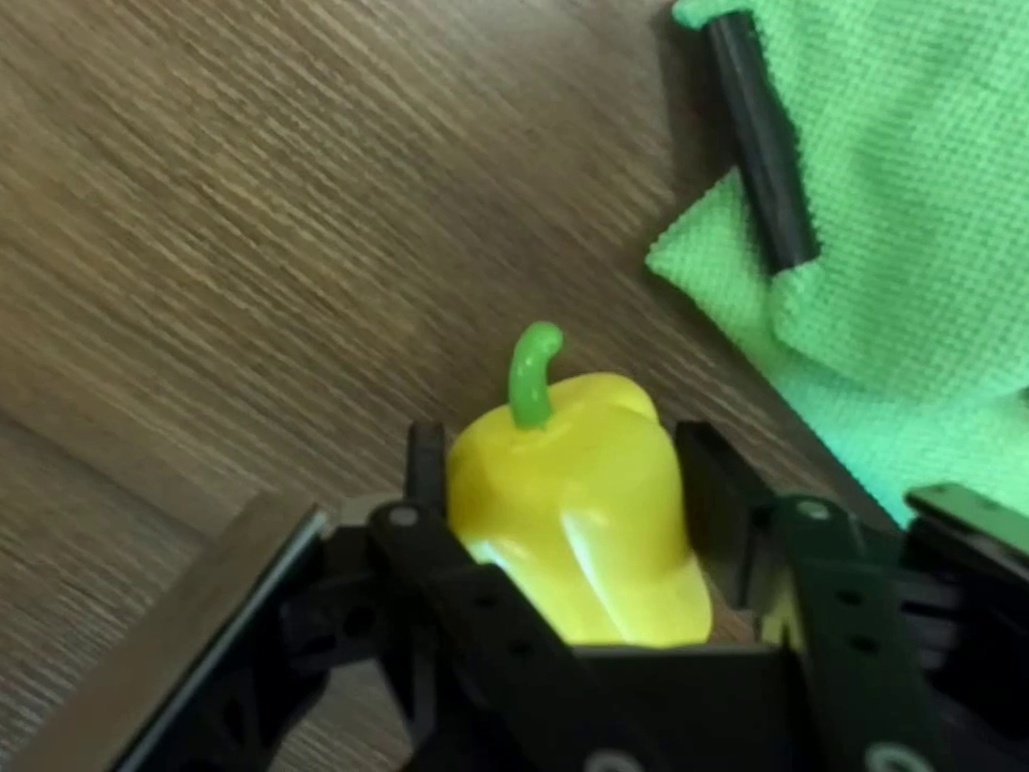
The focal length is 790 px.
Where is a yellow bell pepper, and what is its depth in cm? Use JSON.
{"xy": [580, 516], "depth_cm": 14.3}
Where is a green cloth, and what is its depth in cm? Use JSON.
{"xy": [952, 237], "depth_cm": 13.4}
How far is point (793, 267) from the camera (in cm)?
14.8
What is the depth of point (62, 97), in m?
0.165
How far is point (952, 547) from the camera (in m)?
0.114
